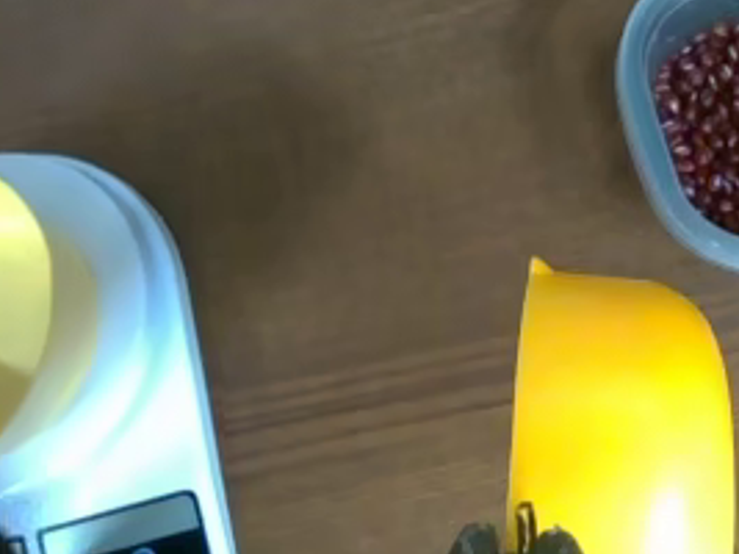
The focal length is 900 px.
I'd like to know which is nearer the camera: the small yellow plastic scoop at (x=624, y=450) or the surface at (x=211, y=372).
That would be the small yellow plastic scoop at (x=624, y=450).

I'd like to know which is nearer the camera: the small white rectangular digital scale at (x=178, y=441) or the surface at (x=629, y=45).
That would be the surface at (x=629, y=45).

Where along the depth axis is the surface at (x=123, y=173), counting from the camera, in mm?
Somewhere near 437 millimeters.

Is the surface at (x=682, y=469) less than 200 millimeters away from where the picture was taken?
Yes.

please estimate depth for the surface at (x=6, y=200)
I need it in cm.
Maybe 35.2 centimeters.

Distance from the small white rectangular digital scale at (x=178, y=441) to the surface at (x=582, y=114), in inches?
8.4 inches or so.

